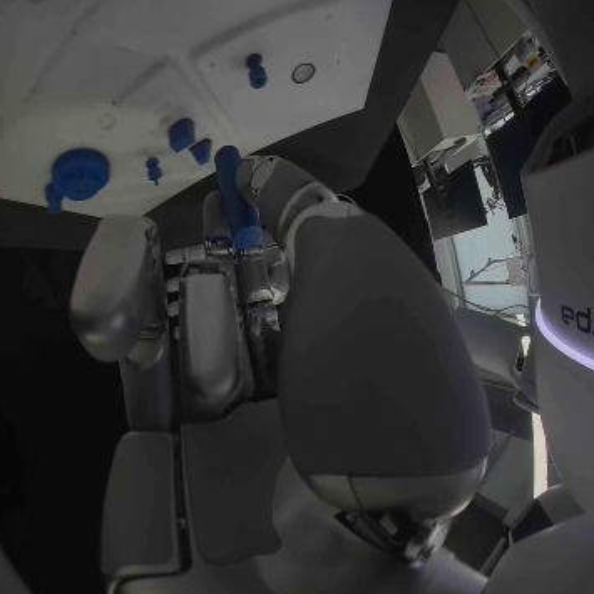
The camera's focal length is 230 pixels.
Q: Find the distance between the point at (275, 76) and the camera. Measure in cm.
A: 15.6 cm, roughly.
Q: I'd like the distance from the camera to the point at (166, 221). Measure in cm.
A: Approximately 35.4 cm.
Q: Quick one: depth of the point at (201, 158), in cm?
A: It's about 20.1 cm away.
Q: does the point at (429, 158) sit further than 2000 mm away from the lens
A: no
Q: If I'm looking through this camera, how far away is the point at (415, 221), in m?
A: Estimated at 1.370 m.
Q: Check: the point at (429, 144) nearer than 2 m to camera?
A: yes
